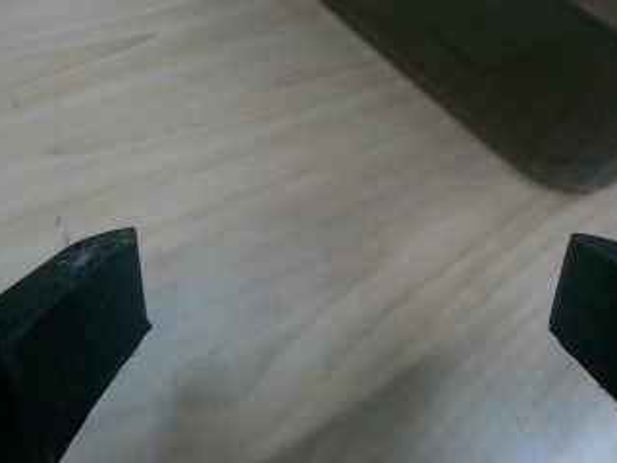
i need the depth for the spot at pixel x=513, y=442 About 0.113 m.
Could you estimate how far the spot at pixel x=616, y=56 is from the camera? About 0.135 m.
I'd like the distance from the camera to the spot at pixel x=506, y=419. About 0.116 m.
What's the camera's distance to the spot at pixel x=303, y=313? About 0.127 m.
